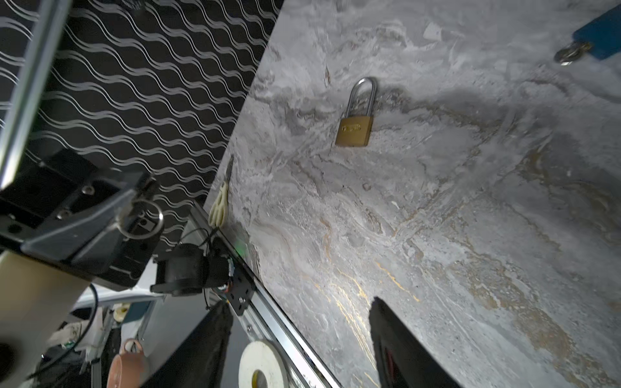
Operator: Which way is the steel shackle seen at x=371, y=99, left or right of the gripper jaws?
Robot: right
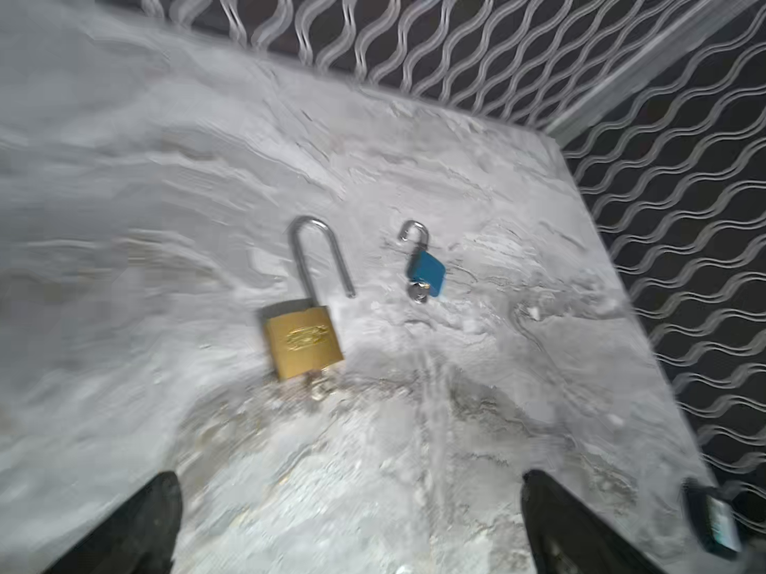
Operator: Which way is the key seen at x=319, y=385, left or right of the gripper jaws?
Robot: left
